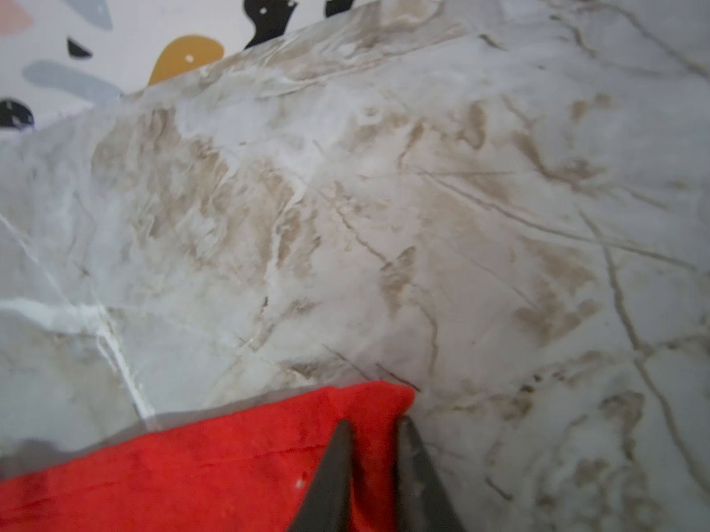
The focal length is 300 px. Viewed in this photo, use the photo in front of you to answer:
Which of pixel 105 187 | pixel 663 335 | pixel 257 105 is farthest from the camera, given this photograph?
pixel 105 187

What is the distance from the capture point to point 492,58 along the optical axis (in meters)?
0.110

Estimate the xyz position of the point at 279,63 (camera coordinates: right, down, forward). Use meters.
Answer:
(-0.035, -0.088, 0.141)

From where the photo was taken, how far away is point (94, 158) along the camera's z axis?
0.167m

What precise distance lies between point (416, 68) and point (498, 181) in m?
0.056

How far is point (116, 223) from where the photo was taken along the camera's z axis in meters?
0.154

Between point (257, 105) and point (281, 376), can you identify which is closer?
point (281, 376)

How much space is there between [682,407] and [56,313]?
0.247 m

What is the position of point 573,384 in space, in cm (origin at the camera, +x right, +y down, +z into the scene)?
(6.5, 3.3, 8.5)

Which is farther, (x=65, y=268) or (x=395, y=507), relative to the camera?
(x=65, y=268)

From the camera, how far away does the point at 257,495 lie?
0.104 metres

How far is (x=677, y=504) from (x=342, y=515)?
0.289 ft

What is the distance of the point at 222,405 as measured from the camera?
0.119 m

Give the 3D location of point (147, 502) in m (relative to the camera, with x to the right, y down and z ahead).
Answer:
(-0.077, 0.082, 0.117)

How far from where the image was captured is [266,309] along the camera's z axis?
0.120 metres

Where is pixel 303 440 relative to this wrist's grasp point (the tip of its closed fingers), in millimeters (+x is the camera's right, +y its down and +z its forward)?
(-22, 5, 9)

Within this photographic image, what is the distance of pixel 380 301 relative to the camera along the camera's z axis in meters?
0.107

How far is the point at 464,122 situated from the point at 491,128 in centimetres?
1.0

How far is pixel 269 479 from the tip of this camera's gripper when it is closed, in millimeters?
40

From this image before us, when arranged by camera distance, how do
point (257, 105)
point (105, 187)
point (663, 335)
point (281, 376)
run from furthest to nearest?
point (105, 187), point (257, 105), point (281, 376), point (663, 335)

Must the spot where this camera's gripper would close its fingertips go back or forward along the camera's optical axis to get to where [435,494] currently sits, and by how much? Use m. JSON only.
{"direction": "back", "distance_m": 0.030}

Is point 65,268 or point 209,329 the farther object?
point 65,268

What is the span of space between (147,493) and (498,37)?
209mm

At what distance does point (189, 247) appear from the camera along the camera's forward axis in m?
0.137

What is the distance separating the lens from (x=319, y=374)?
0.357 feet

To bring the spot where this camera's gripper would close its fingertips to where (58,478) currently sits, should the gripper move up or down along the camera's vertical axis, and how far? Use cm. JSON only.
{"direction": "down", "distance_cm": 3.1}

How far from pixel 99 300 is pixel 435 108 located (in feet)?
0.558
